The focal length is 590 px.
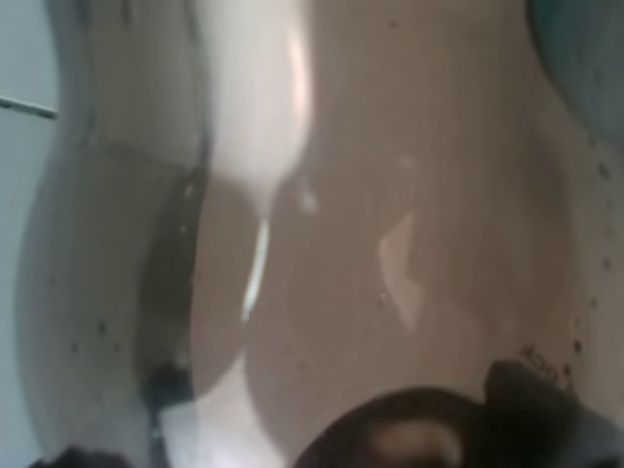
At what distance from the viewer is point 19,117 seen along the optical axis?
42.9 cm

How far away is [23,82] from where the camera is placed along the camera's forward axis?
430 mm

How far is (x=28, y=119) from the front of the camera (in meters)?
0.430
